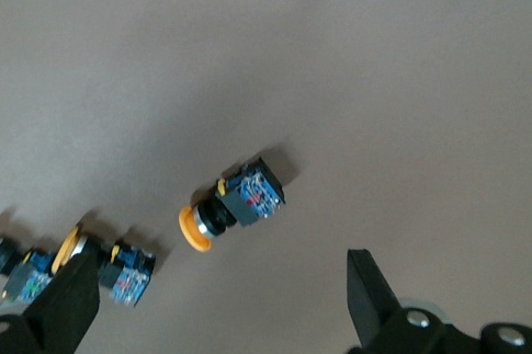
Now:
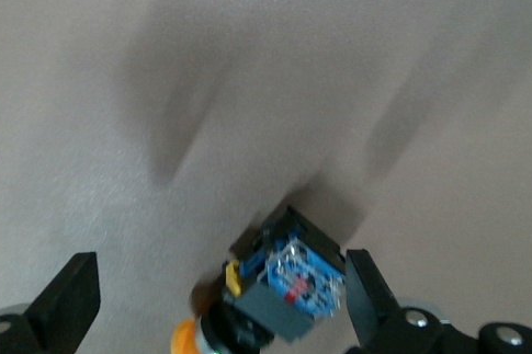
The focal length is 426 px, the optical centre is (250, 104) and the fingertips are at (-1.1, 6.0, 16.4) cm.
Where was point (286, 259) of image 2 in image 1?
[253, 182]
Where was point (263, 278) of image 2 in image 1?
[238, 189]
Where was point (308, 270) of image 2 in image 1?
[262, 190]
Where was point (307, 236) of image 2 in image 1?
[266, 173]
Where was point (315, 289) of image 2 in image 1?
[263, 201]
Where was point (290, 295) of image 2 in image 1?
[250, 201]
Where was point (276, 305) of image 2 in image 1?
[242, 204]
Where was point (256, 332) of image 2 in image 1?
[227, 216]
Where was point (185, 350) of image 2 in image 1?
[187, 219]
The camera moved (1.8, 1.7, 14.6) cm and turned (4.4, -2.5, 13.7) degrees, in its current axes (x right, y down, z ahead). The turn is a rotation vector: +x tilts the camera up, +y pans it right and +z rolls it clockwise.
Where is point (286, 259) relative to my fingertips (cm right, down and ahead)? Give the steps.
In image 1: (253, 182)
Lens distortion: small
Without the rotation = (253, 182) rotated by (-4.4, 2.5, -13.7) degrees = (294, 211)
Parallax in y = 211 - 259 = -48 px
Pixels from centre = 211 - 104 = 107 px
Depth = (focal length * move down - pixels from centre * move ahead) / parallax = (426 * 1.7 - 107 * 14.6) / (-48) = (724.2 - 1562.2) / (-48) = -838 / (-48) = 17.5 cm
Right of the camera = (x - centre x) * depth / focal length = (286 - 250) * 17.5 / 426 = 1.5 cm
Down from the camera = (y - centre y) * depth / focal length = (259 - 104) * 17.5 / 426 = 6.4 cm
Offset = (right, down, depth) - fingertips = (1.5, 6.4, 17.5) - (-1.1, 6.0, 16.4) = (2.6, 0.4, 1.1) cm
Would the fingertips close on that exact spot? maybe
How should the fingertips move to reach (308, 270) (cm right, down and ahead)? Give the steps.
In image 1: (262, 190)
Lens distortion: small
Without the rotation = (262, 190) rotated by (-4.4, 2.5, -13.7) degrees = (305, 217)
Parallax in y = 217 - 270 = -53 px
Pixels from centre = 217 - 104 = 113 px
Depth = (focal length * move down - pixels from centre * move ahead) / parallax = (426 * 1.7 - 113 * 14.6) / (-53) = (724.2 - 1649.8) / (-53) = -925.6 / (-53) = 17.5 cm
Right of the camera = (x - centre x) * depth / focal length = (308 - 250) * 17.5 / 426 = 2.4 cm
Down from the camera = (y - centre y) * depth / focal length = (270 - 104) * 17.5 / 426 = 6.8 cm
Offset = (right, down, depth) - fingertips = (2.4, 6.8, 17.5) - (-1.1, 6.0, 16.4) = (3.5, 0.8, 1.1) cm
Would the fingertips close on that exact spot? maybe
